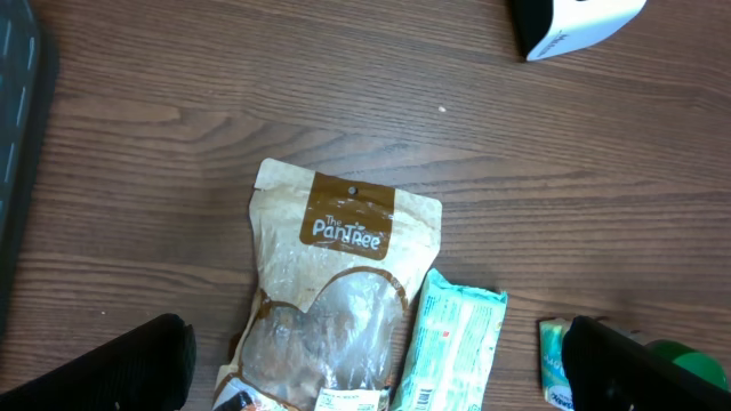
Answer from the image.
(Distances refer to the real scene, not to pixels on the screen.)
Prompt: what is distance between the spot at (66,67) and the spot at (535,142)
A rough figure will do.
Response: ~39 cm.

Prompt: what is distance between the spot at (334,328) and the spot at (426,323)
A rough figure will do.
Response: ~8 cm.

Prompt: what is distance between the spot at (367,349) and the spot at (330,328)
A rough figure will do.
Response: ~4 cm.

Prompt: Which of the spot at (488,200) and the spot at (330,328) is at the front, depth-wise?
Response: The spot at (330,328).

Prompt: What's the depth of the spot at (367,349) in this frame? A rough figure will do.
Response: ~29 cm.

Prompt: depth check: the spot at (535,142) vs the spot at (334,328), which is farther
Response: The spot at (535,142).

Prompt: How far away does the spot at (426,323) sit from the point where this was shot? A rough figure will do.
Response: ~30 cm.

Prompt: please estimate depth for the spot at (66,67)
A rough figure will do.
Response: ~28 cm.

